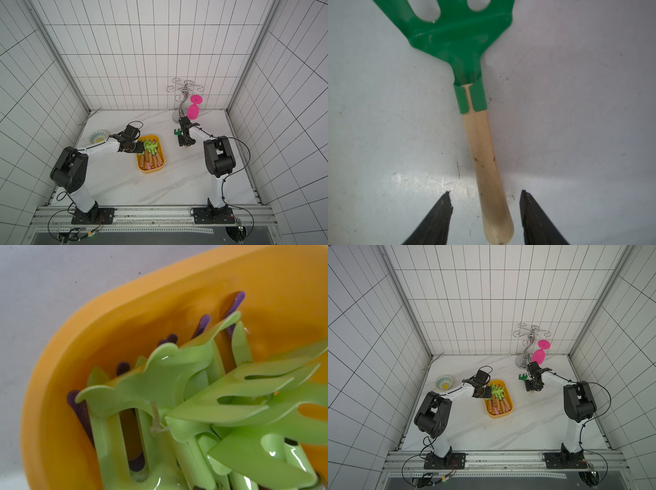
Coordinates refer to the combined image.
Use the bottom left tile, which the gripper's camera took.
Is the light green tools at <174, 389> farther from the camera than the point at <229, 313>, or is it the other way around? The point at <229, 313>.
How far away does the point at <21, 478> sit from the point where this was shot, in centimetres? 10.4 centimetres.
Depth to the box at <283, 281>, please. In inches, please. 4.3 inches.
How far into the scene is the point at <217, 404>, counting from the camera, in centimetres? 10.1 centimetres.
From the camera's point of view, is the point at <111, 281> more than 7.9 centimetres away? Yes.
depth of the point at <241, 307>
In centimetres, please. 12.4 centimetres.
